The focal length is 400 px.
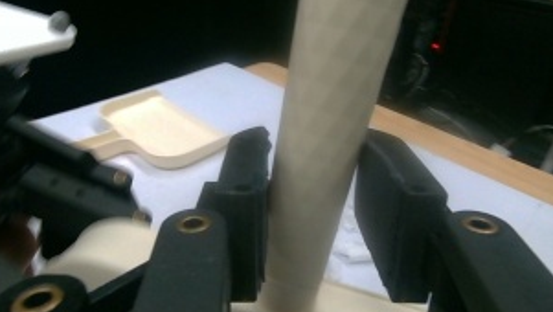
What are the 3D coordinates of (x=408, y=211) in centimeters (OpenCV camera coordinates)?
(2.5, 1.1, 7.5)

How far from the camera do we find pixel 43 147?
15.8cm

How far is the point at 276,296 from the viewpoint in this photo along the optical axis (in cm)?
10.6

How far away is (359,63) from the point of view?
0.258 ft

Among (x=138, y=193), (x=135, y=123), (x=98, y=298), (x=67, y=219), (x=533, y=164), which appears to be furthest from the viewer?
(x=533, y=164)

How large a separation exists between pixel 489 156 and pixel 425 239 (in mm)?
494

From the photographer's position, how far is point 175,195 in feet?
1.302

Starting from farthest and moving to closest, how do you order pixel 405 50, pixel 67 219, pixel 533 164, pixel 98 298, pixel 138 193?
pixel 405 50
pixel 533 164
pixel 138 193
pixel 67 219
pixel 98 298

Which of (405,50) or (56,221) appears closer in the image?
(56,221)

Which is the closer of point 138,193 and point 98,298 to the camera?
point 98,298

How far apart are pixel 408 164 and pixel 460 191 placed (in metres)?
0.373

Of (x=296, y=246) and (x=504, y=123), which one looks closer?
(x=296, y=246)

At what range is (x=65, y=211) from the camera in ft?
0.493

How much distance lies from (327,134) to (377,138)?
1.7 centimetres

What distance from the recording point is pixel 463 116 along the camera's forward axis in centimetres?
183.7

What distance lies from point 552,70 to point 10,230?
1731mm

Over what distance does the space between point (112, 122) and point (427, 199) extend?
49.8cm

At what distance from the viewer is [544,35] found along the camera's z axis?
142.3cm

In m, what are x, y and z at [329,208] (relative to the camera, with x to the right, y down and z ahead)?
(0.012, 0.012, 0.093)

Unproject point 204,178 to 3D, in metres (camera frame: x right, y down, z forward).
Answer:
(-0.075, 0.024, 0.421)

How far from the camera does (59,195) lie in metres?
0.148

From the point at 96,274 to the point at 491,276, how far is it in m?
0.120

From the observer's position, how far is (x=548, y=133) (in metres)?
1.515
